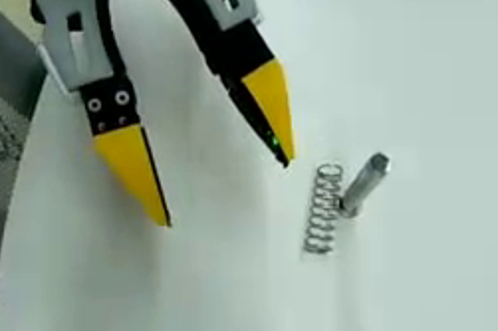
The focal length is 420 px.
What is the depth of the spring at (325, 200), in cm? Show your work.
Actual size: about 5.2 cm
Edge pixels: (317, 252), (331, 166)
Apparent size = sqrt((331 - 317)^2 + (252 - 166)^2) = 87 px
Depth = focal length * actual size / apparent size = 420 * 5.2 / 87 = 25.1 cm
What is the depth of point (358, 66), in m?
0.295
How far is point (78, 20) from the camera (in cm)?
16.1
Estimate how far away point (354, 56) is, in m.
0.299
